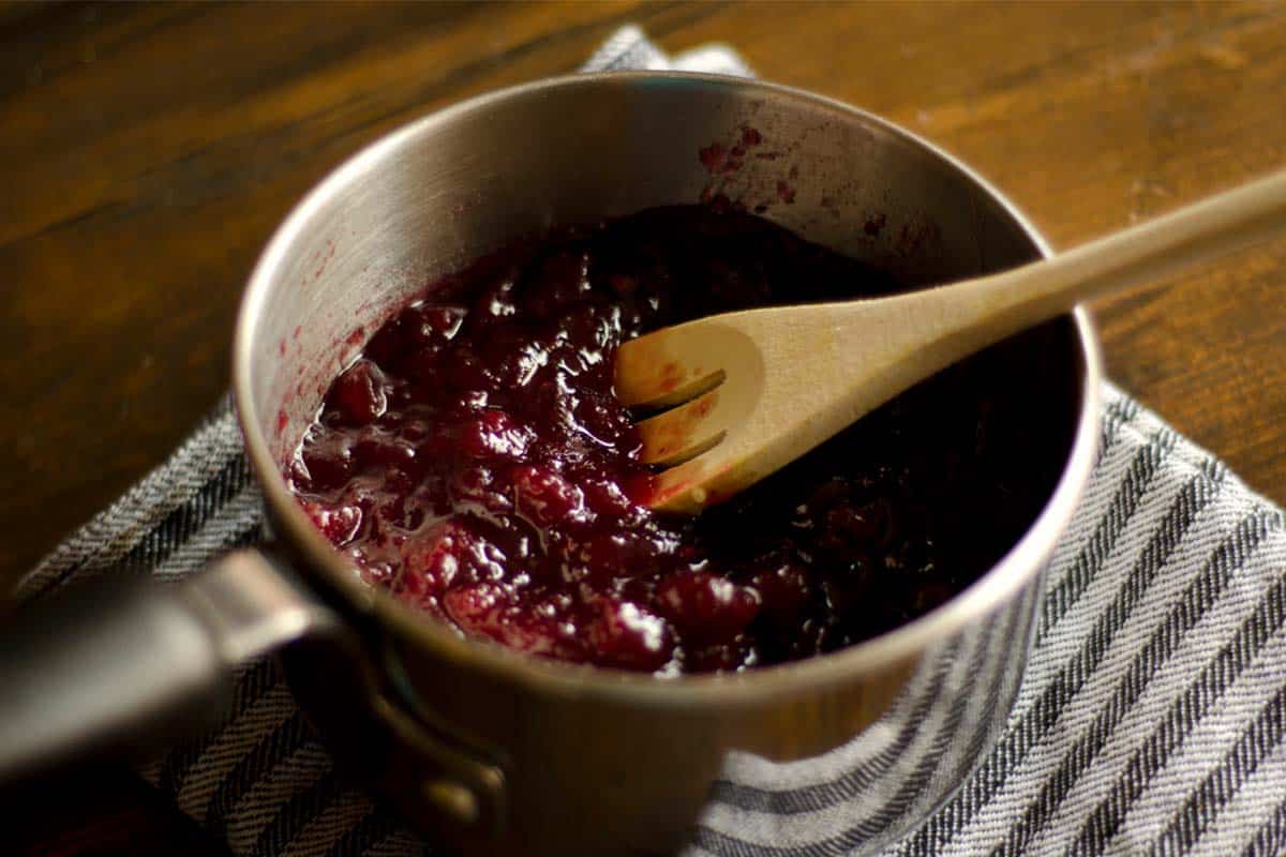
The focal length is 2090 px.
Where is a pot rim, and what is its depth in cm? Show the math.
Location: (630, 681)
Edges: (238, 366), (1048, 553)
Apparent span = sqrt((1048 - 238)**2 + (553 - 366)**2) = 831 px
True span ~ 15.5 cm
Depth = focal length * true span / apparent span = 2090 * 15.5 / 831 = 39.0 cm
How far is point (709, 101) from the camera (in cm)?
51.2
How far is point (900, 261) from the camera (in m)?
0.519
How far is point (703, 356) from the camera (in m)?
0.489
